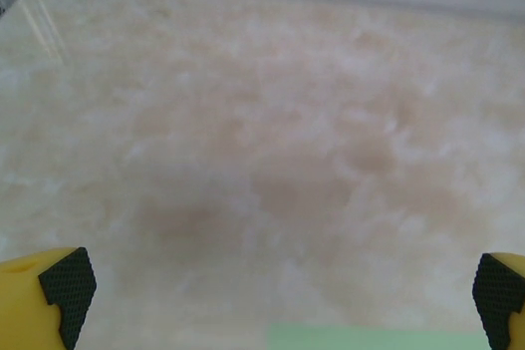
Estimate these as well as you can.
Straight-line distance, gripper fingertips to the green paper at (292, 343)?
[A] 15.0 cm
[B] 104.3 cm
[C] 28.6 cm
[D] 54.7 cm
A
